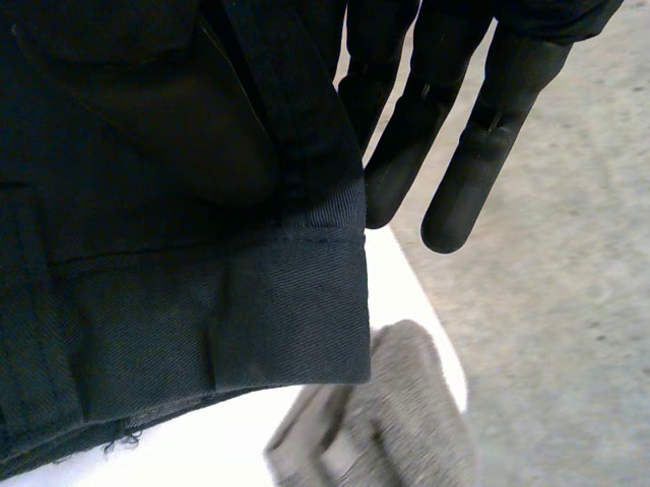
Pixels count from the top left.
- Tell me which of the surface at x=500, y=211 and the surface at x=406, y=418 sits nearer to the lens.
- The surface at x=406, y=418.
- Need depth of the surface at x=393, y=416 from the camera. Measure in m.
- 0.263 metres.
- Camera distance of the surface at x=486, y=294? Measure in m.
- 0.628 metres.
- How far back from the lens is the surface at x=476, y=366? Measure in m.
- 0.664 metres.
